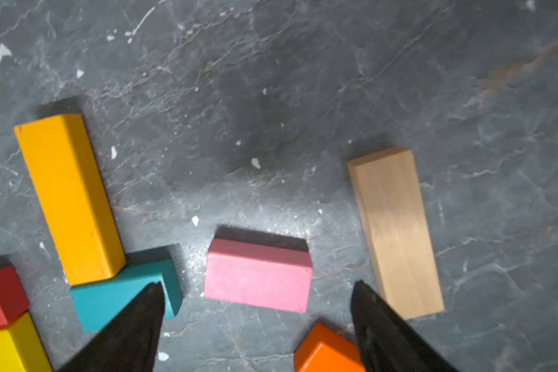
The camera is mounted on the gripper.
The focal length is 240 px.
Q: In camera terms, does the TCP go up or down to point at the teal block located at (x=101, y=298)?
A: Move the hand down.
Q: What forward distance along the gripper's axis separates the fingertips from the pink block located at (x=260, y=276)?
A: Close to 1.3 inches.
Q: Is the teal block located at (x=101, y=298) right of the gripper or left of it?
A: Left, I think.
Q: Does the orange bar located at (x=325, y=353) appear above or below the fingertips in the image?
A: The orange bar located at (x=325, y=353) appears below the fingertips in the image.
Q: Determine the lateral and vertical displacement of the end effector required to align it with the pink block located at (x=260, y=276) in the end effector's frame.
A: Go 0.1 inches left and 1.2 inches down.
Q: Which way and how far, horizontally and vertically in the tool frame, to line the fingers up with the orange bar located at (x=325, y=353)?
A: Move the gripper 1.4 inches right and 3.1 inches down.
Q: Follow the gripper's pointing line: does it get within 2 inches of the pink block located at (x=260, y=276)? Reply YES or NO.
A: YES
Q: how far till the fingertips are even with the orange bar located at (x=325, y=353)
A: Looks like 0.8 inches.
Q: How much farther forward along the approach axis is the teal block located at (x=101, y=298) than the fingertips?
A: It's 1.2 inches.
